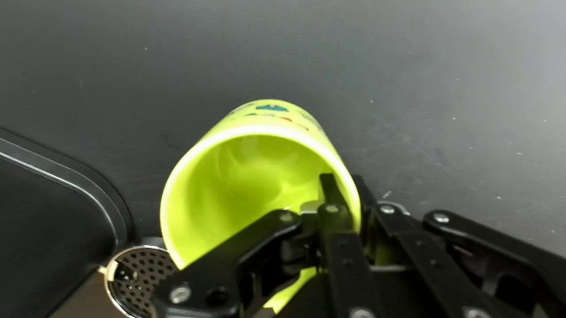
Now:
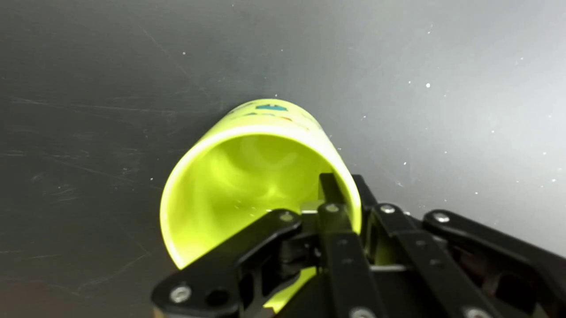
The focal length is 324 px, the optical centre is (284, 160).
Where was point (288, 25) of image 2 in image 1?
[462, 56]
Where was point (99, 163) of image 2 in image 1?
hidden
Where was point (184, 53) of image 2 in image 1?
[371, 100]
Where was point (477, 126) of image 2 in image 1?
out of view
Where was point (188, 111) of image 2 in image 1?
[378, 145]
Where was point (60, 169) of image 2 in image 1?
hidden
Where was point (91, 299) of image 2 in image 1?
hidden
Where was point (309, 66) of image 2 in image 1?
[485, 87]
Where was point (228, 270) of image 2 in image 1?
on the gripper
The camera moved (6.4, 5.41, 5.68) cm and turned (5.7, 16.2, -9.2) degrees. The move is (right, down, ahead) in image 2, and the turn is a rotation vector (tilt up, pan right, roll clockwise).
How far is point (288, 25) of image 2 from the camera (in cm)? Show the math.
Same point in image 1: (462, 56)
Lens distortion: small
With the camera's turn undone = (462, 56) rotated by (-5.7, -16.2, 9.2) degrees = (364, 119)
Parallax in y = 119 − 25 = 94 px
Pixels from centre = 119 − 160 = -41 px
Depth = (focal length × move down − pixels from centre × move ahead) / parallax = (324 × 5.41 − (-41) × 5.68) / 94 = (1752.84 − (-232.88)) / 94 = 1985.72 / 94 = 21.1 cm
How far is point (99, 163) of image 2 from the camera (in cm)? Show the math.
Same point in image 1: hidden, so can't triangulate
Estimated depth ≈ 22.1 cm
